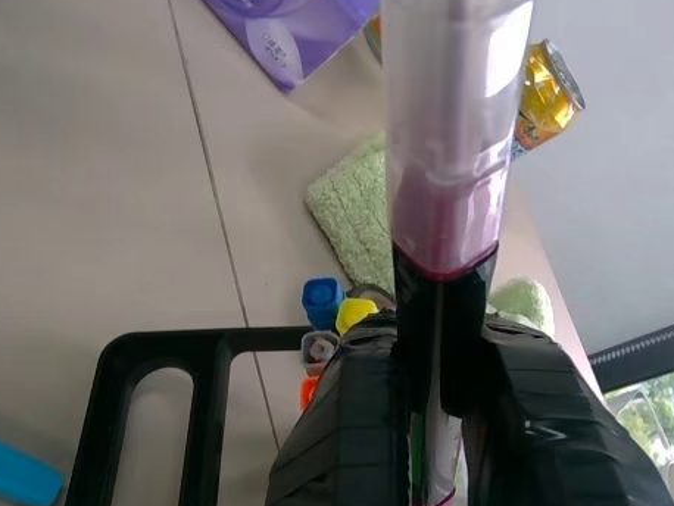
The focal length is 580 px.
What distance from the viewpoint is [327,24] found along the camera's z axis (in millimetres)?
288

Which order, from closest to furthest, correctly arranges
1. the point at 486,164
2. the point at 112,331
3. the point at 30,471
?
the point at 486,164, the point at 30,471, the point at 112,331

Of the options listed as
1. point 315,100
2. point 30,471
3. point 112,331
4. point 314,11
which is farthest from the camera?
point 315,100

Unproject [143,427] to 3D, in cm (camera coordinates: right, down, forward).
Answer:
(-5.8, 5.3, 17.5)

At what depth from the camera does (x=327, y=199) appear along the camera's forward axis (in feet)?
0.950

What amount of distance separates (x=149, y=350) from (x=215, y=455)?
0.113ft

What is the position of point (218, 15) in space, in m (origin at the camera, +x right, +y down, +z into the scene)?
(-0.060, -0.121, 0.307)

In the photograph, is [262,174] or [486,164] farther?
[262,174]

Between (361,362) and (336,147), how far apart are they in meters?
0.296

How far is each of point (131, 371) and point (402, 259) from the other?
117 mm

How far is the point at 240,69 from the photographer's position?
1.054 feet

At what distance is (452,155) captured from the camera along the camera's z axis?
2.32 inches

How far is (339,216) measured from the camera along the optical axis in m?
0.287

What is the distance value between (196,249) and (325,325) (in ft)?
0.354

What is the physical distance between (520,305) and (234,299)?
0.175 meters

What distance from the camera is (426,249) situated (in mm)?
65

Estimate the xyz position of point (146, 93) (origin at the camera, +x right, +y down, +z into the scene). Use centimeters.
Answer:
(-8.2, -6.9, 26.1)

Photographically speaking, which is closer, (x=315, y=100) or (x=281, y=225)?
(x=281, y=225)

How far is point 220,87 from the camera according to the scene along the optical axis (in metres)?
0.303

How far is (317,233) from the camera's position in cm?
30.5

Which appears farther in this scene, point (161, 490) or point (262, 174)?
point (262, 174)

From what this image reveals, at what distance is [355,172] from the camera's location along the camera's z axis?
11.63 inches

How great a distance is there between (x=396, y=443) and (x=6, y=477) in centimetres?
12.4
